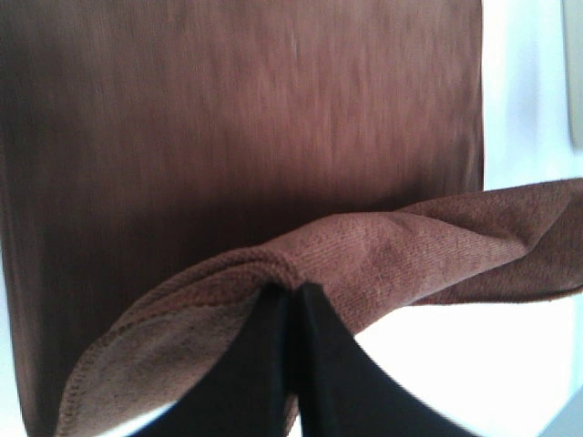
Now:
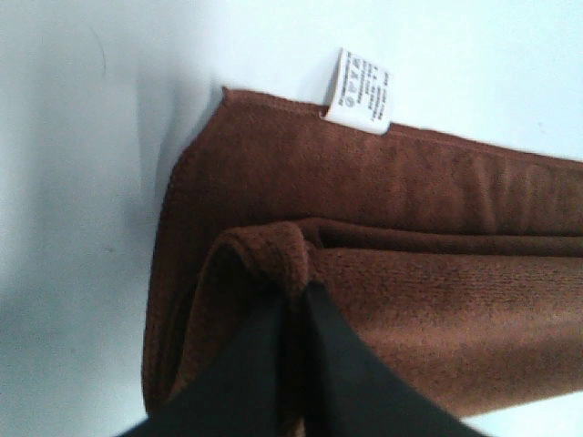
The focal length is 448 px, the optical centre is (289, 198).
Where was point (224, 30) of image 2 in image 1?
out of view
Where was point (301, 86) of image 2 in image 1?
out of view
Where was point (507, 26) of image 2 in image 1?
out of view
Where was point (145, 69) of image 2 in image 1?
out of view
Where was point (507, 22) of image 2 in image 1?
out of view
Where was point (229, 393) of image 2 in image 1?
on the gripper
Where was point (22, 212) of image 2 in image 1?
out of view
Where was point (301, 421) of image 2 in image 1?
on the gripper
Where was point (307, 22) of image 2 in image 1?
out of view
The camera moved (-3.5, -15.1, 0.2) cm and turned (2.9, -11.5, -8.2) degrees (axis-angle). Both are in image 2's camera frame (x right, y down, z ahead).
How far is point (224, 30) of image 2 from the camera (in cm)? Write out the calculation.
Same point in image 1: out of view, so can't triangulate
Depth ≈ 15.4 cm
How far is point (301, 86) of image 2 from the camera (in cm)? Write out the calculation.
Same point in image 1: out of view, so can't triangulate
Depth ≈ 16.9 cm
